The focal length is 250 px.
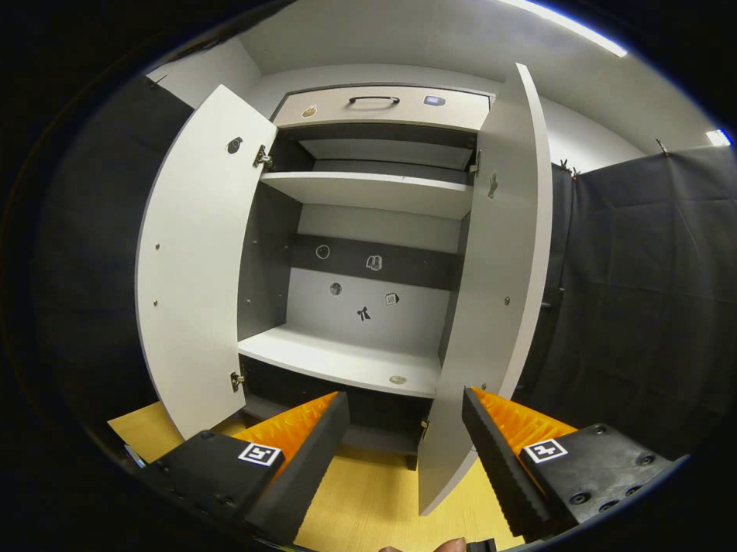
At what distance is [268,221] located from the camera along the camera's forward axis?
1.895ft

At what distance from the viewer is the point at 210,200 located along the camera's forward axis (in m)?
0.350

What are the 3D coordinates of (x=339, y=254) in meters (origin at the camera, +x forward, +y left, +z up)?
(0.768, 0.090, 0.077)

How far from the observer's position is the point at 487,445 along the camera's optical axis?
0.077 metres

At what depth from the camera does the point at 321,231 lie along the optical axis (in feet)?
2.532

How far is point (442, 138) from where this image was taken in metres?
0.464

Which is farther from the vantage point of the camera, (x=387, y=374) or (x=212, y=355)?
(x=387, y=374)

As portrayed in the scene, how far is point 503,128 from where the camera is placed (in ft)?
0.783

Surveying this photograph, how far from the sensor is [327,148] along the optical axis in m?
0.616

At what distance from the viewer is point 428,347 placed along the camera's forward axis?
74.3 centimetres

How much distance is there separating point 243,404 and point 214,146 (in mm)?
652

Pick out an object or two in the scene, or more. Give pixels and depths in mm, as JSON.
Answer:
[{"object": "shelves", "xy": [345, 361], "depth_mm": 563}]

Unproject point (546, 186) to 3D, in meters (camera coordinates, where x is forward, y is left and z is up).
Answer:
(0.155, -0.145, 0.088)

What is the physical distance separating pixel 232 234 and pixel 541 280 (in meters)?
0.505

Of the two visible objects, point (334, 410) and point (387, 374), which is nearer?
point (334, 410)

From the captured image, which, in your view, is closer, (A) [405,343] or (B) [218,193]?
(B) [218,193]

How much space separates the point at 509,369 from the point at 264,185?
598 mm

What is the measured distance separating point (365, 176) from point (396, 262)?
14.23 inches
